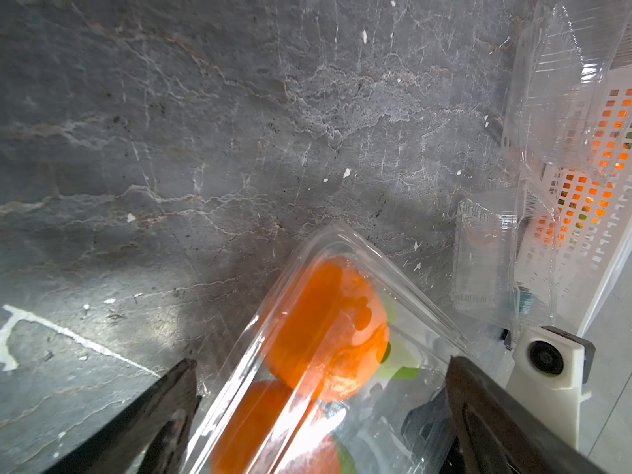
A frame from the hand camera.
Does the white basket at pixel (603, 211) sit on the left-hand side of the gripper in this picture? no
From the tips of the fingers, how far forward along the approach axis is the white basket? Approximately 0.227 meters.
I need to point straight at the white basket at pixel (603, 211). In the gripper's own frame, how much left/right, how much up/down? Right 0.333 meters; down 0.040 meters.
